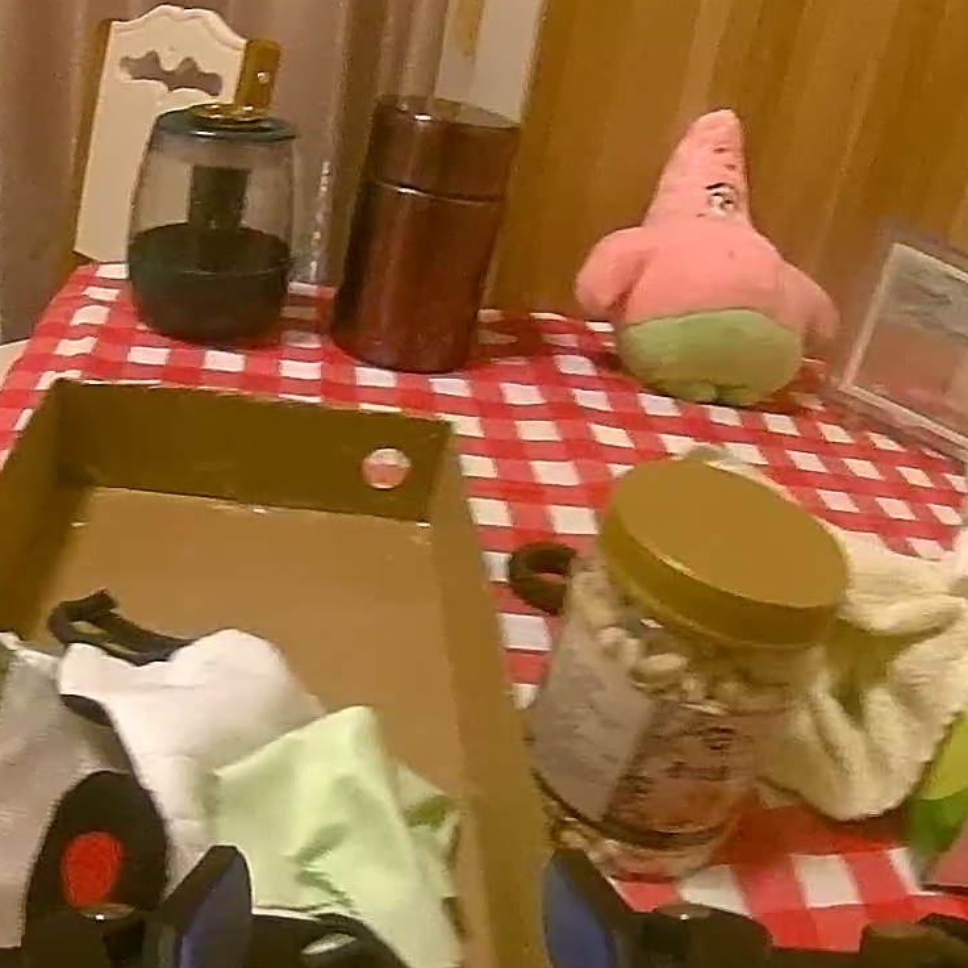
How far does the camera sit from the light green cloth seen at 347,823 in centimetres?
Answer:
Around 31.6 centimetres
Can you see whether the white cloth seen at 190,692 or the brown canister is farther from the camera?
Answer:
The brown canister
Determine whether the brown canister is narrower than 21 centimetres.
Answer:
Yes
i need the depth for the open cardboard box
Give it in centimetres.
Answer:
Around 50.5 centimetres
